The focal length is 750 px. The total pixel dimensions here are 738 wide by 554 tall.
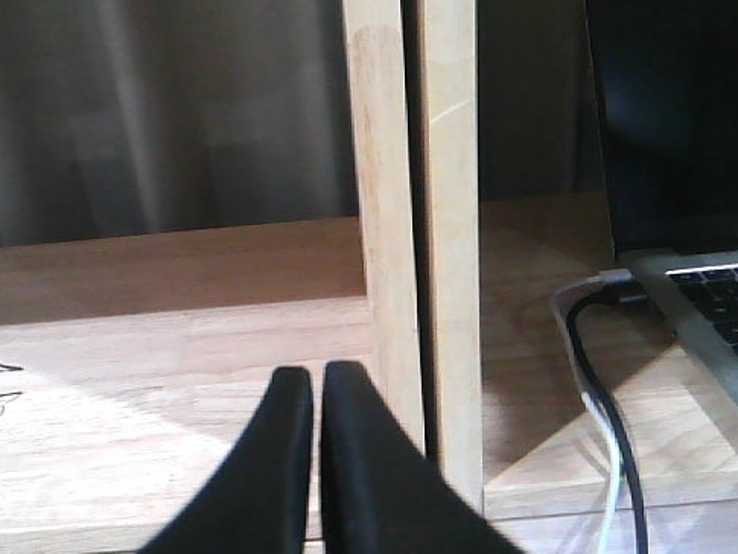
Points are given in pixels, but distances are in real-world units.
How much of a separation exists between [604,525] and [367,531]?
0.970ft

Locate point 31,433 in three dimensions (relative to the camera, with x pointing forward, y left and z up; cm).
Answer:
(38.6, 17.4, -8.1)

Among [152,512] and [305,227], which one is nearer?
[152,512]

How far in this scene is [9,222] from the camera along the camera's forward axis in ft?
2.163

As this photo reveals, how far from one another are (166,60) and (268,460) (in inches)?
22.99

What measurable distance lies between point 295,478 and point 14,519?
0.305 m

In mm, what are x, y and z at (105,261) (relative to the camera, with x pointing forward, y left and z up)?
(563, 200, 12)

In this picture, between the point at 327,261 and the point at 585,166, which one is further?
the point at 585,166

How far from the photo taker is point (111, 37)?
0.596 metres

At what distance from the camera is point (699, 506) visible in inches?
13.66

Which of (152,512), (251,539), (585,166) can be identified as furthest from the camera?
(585,166)

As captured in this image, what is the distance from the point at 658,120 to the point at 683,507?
0.242 meters

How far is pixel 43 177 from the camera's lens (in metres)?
0.648

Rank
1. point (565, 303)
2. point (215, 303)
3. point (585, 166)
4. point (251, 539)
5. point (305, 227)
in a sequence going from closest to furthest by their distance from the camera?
point (251, 539) < point (565, 303) < point (215, 303) < point (305, 227) < point (585, 166)

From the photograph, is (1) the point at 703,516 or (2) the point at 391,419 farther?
(1) the point at 703,516

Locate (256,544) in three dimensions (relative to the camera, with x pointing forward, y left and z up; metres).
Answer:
(0.071, 0.011, -0.025)

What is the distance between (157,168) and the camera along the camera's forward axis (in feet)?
2.146

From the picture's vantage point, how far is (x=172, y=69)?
61.6 centimetres

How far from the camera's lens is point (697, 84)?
47.9cm

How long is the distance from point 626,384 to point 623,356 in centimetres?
2.3

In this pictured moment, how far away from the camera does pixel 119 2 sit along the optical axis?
58.5 centimetres

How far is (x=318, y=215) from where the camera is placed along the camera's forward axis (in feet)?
2.224

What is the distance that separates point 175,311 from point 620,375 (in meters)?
0.268
